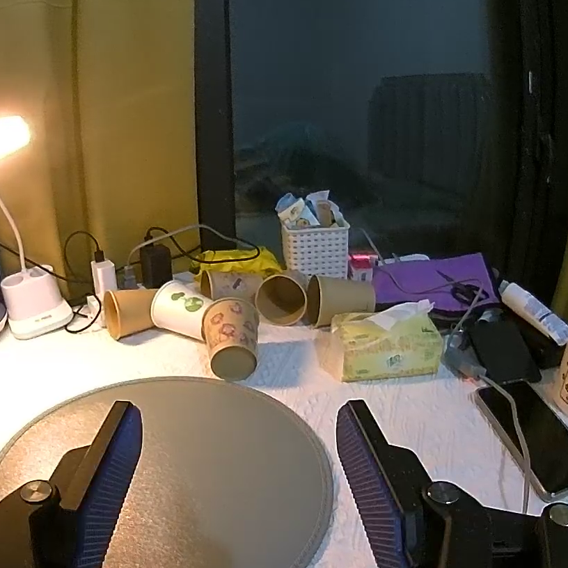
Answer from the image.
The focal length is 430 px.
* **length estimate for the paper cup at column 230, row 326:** 10.1 centimeters
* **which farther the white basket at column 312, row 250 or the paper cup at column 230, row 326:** The white basket
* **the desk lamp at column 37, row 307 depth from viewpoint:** 61.6 centimeters
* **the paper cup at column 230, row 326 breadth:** 5.8 centimeters
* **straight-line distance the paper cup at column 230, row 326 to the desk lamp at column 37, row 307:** 33.2 centimeters
